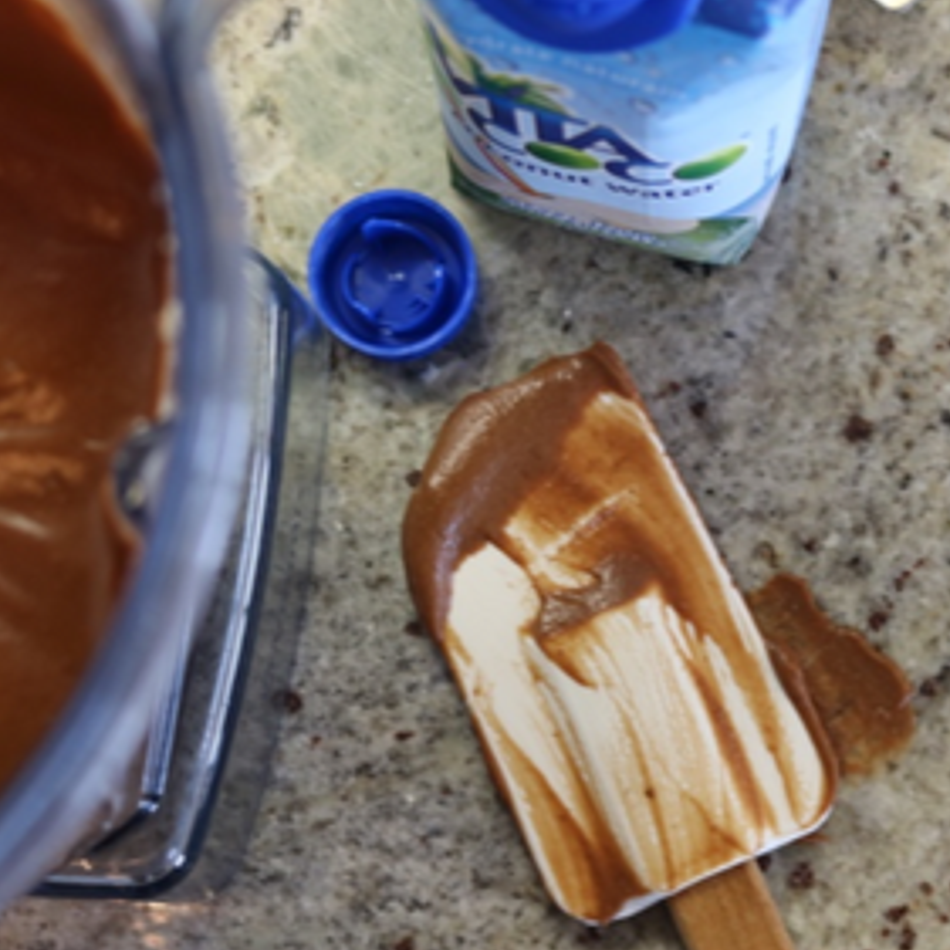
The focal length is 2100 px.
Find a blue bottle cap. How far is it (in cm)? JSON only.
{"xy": [393, 275], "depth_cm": 34.9}
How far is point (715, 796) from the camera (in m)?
0.335
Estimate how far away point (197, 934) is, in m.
0.343
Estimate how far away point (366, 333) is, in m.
0.344
